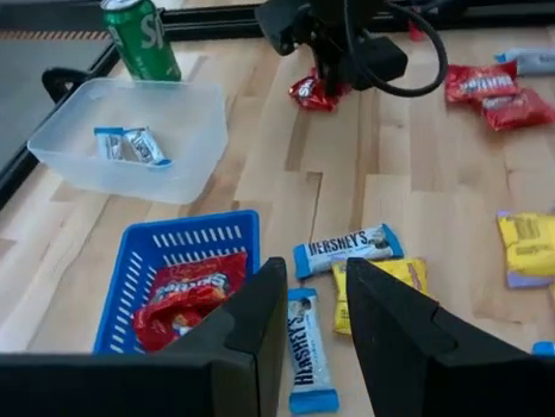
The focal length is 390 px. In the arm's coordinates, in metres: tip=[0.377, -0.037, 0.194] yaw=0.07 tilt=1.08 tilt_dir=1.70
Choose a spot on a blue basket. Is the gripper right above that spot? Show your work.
Blue basket: at (166, 256)
Spot straight below the gripper: below the picture
Gap right in the picture ~ -0.132 m
Gap up in the picture ~ 0.134 m
Picture right, in the arm's axes = (cos(yaw), sin(yaw)) = (cos(0.07), sin(0.07)) = (0.998, 0.070)
Picture up, in the arm's axes = (-sin(yaw), cos(yaw)) = (-0.070, 0.998)
Move = gap right * picture right + gap up * picture up = -0.132 * (0.998, 0.070) + 0.134 * (-0.070, 0.998) = (-0.141, 0.124) m
New position = tip + move = (0.377, -0.037) + (-0.141, 0.124) = (0.236, 0.087) m
Length of the move = sqrt((-0.141)**2 + 0.124**2) = 0.188 m
Lined up (within 0.02 m)? 0.188 >= 0.02, so no
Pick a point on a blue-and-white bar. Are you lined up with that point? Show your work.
Blue-and-white bar: at (307, 360)
Spot straight below the gripper: below the picture
Gap right in the picture ~ -0.012 m
Gap up in the picture ~ 0.041 m
Picture right, in the arm's axes = (cos(yaw), sin(yaw)) = (cos(0.07), sin(0.07)) = (0.998, 0.070)
Picture up, in the arm's axes = (-sin(yaw), cos(yaw)) = (-0.070, 0.998)
Move = gap right * picture right + gap up * picture up = -0.012 * (0.998, 0.070) + 0.041 * (-0.070, 0.998) = (-0.015, 0.040) m
New position = tip + move = (0.377, -0.037) + (-0.015, 0.040) = (0.362, 0.003) m
Length of the move = sqrt((-0.015)**2 + 0.040**2) = 0.043 m
Lined up (within 0.02 m)? 0.043 >= 0.02, so no
